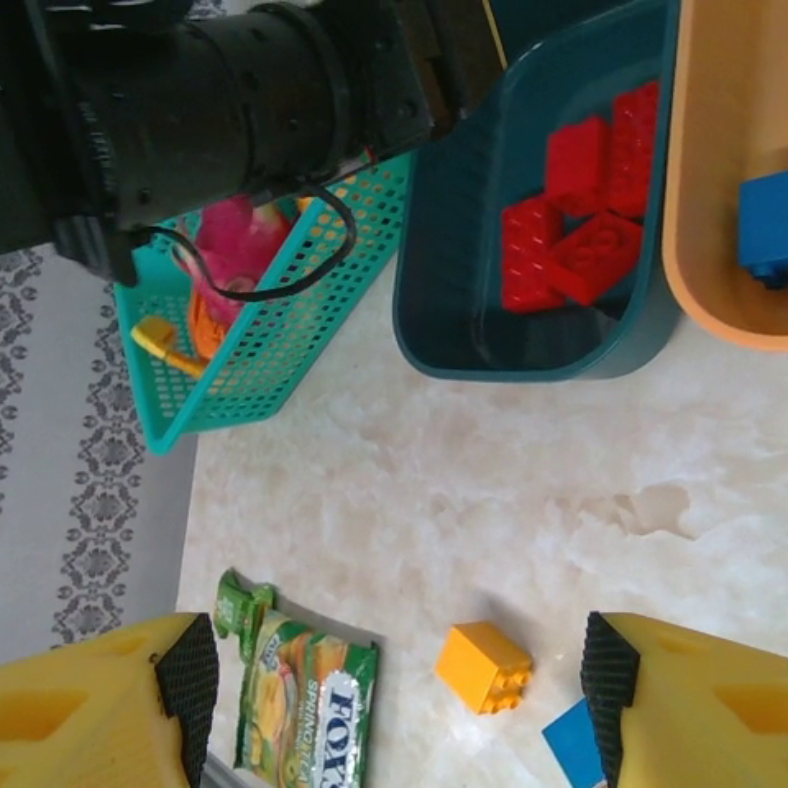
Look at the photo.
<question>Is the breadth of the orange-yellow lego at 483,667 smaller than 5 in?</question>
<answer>Yes</answer>
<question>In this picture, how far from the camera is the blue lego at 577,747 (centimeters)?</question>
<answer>30.4 cm</answer>
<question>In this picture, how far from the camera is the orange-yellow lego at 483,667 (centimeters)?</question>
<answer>34.9 cm</answer>
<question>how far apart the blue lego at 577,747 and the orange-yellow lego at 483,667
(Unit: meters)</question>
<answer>0.063 m</answer>
